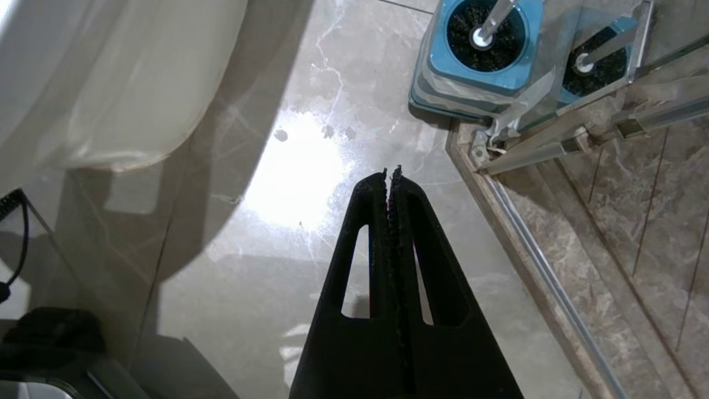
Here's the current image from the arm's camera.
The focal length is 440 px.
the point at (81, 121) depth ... 34.4 cm.
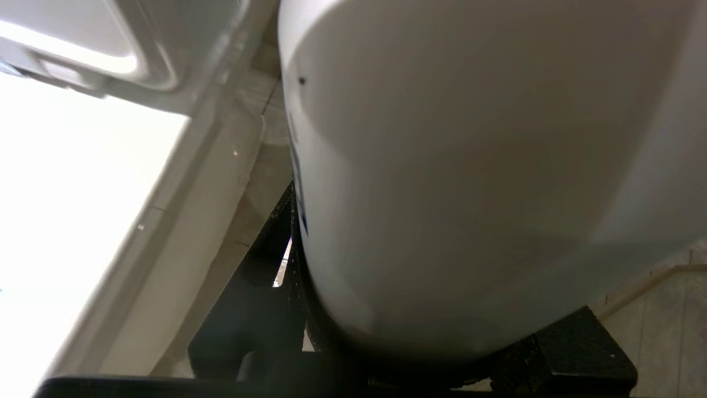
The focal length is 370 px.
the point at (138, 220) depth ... 21.8 cm.
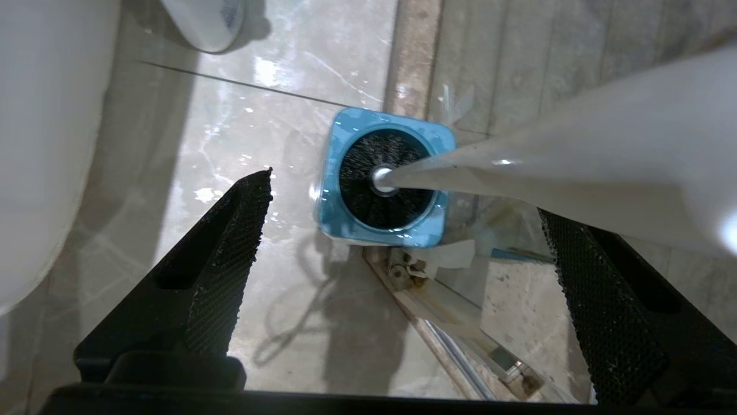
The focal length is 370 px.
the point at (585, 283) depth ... 9.3 cm.
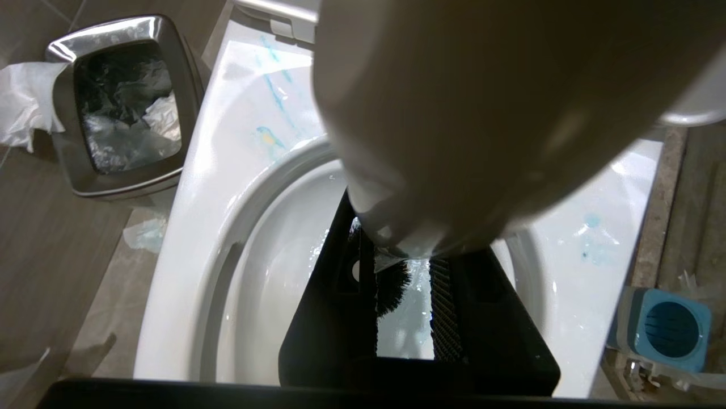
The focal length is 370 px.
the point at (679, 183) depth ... 69.9 cm.
